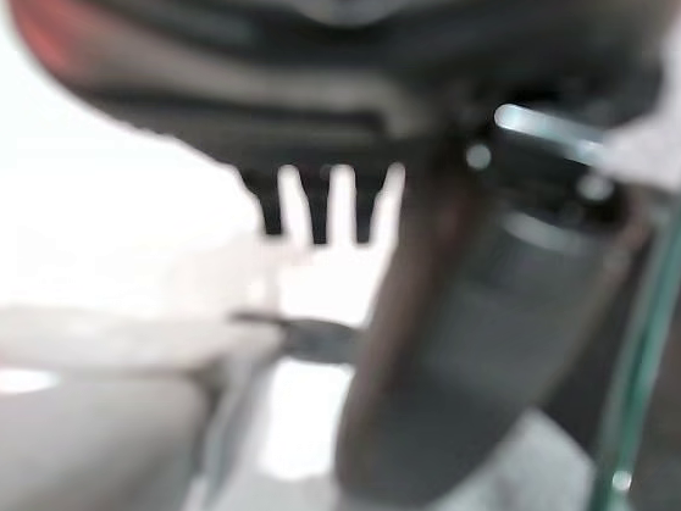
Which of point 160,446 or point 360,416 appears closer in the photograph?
point 360,416

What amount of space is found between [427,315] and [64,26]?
0.059 metres

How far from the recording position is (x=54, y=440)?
0.096 metres

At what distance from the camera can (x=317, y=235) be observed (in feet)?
0.616

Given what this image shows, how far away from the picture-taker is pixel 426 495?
8.1 centimetres

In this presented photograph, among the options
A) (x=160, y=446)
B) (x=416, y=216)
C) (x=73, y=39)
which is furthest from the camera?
(x=160, y=446)

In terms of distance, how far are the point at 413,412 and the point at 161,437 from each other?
102 millimetres

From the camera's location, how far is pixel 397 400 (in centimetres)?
6.7

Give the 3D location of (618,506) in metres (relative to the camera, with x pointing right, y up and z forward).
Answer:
(0.073, -0.066, 0.091)

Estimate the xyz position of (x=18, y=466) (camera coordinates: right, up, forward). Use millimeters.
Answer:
(-76, -50, 84)

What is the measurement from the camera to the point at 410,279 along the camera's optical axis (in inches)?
2.45

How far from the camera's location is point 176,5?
0.132ft

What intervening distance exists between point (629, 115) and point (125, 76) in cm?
6.6

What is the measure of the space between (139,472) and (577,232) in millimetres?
131

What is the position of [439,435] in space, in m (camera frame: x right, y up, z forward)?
(0.019, -0.035, 0.069)

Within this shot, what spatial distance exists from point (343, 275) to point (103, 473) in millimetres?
385

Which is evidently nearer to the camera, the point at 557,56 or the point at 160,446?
the point at 557,56

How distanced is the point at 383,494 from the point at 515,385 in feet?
0.156

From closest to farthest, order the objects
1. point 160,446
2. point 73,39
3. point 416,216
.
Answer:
point 73,39 → point 416,216 → point 160,446

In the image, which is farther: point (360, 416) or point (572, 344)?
point (360, 416)

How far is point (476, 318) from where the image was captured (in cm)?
5.4

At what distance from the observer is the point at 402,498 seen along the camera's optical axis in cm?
8.4

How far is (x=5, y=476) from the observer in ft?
0.266
